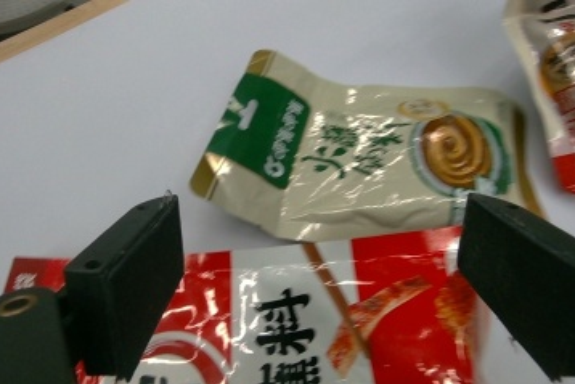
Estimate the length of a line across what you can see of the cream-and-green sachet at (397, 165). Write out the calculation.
Real size ≈ 17.0 cm
Endpoints: (214, 133), (530, 189)
Apparent size = √((530 − 214)² + (189 − 133)²) = 321 px
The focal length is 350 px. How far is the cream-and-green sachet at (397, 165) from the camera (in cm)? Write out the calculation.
Distance from the camera = focal length × real size / apparent size = 350 × 17.0 / 321 = 18.5 cm
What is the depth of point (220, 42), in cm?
29.4
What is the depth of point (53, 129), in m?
0.255
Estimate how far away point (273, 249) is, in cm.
17.1
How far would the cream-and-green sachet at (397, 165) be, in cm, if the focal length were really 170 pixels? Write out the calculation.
Distance from the camera = focal length × real size / apparent size = 170 × 17.0 / 321 = 9.0 cm
